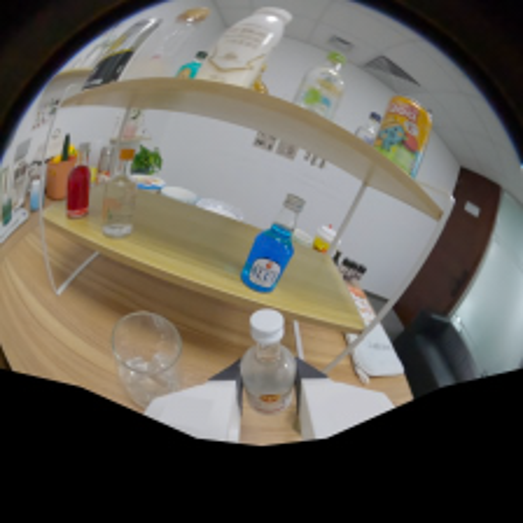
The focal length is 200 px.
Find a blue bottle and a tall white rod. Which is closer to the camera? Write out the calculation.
Blue bottle: at (272, 250), depth ≈ 18.6 cm
Tall white rod: at (421, 257), depth ≈ 16.4 cm
Compare the depths: 16.4 < 18.6
Answer: tall white rod
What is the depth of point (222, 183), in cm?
185.8
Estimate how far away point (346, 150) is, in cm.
14.5
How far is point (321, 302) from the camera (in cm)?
23.6
